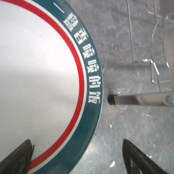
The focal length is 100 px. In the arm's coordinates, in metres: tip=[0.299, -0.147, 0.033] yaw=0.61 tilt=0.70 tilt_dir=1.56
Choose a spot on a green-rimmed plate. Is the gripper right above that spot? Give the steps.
Green-rimmed plate: at (91, 84)
Where the gripper would land: (70, 137)
Error right in the picture ≈ 0.027 m
Error up in the picture ≈ 0.058 m
Picture right, in the arm's axes = (cos(yaw), sin(yaw)) = (cos(0.61), sin(0.61)) = (0.820, 0.573)
Picture up, in the arm's axes = (-sin(yaw), cos(yaw)) = (-0.573, 0.820)
Move = error right · picture right + error up · picture up = 0.027 · (0.820, 0.573) + 0.058 · (-0.573, 0.820) = (-0.011, 0.063) m
Goal = tip + move = (0.299, -0.147) + (-0.011, 0.063) = (0.288, -0.084) m
Length of the move = √((-0.011)² + 0.063²) = 0.064 m
Lined up (within 0.02 m)? 0.064 ≥ 0.02, so no
